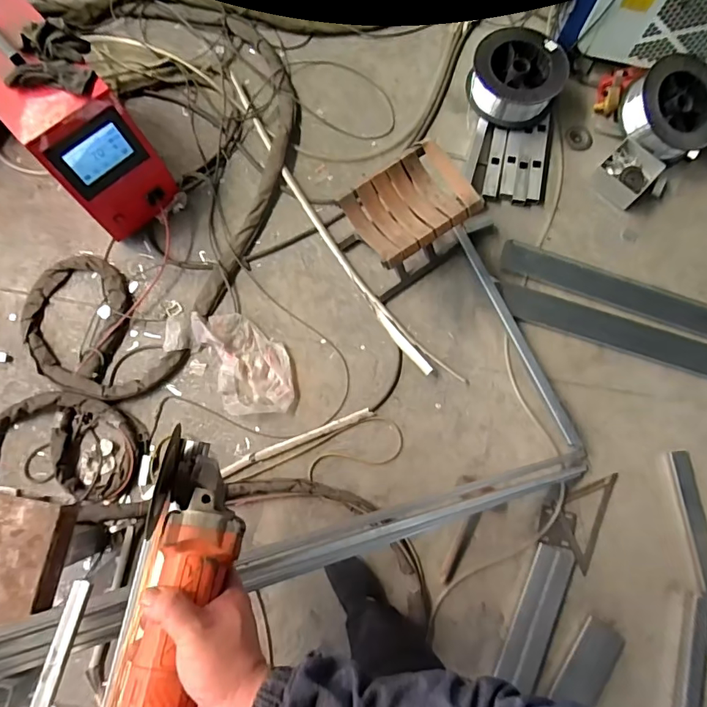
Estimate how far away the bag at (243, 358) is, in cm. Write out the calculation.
Endpoints: (191, 313), (293, 407)
Actual size ~ 40.6 cm
Size in pixels = sqrt((293 - 191)**2 + (407 - 313)**2) = 139 px
Focal length ~ 460 px
Distance from the camera = focal length * actual size / size in pixels = 460 * 40.6 / 139 = 134.4 cm
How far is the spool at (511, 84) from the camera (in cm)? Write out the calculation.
Endpoints: (467, 78), (567, 77)
Actual size ~ 32.2 cm
Size in pixels = sqrt((567 - 467)**2 + (78 - 77)**2) = 100 px
Distance from the camera = focal length * actual size / size in pixels = 460 * 32.2 / 100 = 148.1 cm
